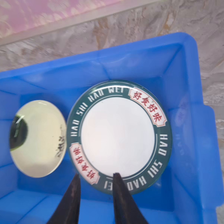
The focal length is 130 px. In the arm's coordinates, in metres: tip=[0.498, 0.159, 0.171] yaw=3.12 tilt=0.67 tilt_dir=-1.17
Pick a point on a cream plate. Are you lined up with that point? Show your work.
Cream plate: at (38, 138)
Where the gripper would land if it went straight down: (118, 150)
Gap right in the picture ≈ -0.180 m
Gap up in the picture ≈ 0.014 m
Picture right, in the arm's axes = (cos(yaw), sin(yaw)) = (cos(3.12), sin(3.12)) = (-1.000, 0.022)
Picture up, in the arm's axes = (-sin(yaw), cos(yaw)) = (-0.022, -1.000)
Move = gap right × picture right + gap up × picture up = -0.180 × (-1.000, 0.022) + 0.014 × (-0.022, -1.000) = (0.180, -0.018) m
Goal = tip + move = (0.498, 0.159) + (0.180, -0.018) = (0.678, 0.141) m
Length of the move = √(0.180² + (-0.018)²) = 0.181 m
Lined up (within 0.02 m)? 0.181 ≥ 0.02, so no
